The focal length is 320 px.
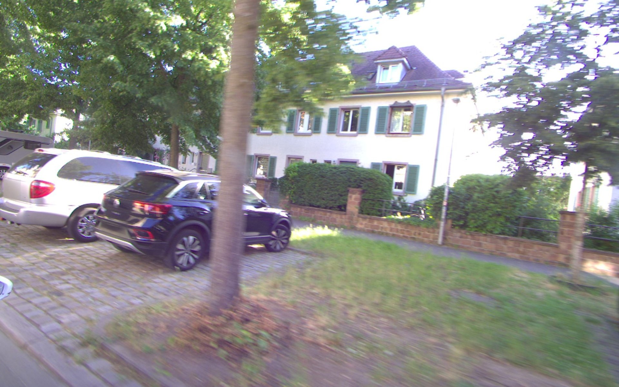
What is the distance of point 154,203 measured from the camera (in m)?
4.84

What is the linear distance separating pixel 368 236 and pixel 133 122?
9892 millimetres

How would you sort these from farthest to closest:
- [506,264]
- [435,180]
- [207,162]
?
[207,162]
[435,180]
[506,264]

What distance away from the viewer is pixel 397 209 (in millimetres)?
15579

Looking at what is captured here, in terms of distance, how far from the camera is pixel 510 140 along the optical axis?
5.85 m

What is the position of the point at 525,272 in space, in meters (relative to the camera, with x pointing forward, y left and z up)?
(7.34, -4.94, -1.57)

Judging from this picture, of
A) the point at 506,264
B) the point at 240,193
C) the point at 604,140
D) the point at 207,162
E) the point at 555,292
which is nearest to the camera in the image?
the point at 240,193

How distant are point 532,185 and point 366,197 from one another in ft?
20.9

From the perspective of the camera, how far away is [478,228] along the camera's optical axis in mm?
10430

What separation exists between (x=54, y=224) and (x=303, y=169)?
9.61m

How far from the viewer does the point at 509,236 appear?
32.8ft

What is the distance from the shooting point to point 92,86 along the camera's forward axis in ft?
34.6

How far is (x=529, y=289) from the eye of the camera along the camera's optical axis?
591 centimetres

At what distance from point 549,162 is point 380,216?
7013mm

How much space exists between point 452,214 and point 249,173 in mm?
9353

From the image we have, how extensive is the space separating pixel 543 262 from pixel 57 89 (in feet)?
71.4

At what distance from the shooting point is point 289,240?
753 cm

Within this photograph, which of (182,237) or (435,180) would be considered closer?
(182,237)

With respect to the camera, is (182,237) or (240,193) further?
(182,237)

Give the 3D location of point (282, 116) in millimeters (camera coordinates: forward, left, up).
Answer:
(3818, 345, 988)

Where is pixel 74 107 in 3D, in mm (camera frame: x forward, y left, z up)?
(15252, 11327, 4347)

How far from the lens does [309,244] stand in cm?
830

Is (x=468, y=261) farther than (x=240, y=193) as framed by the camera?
Yes
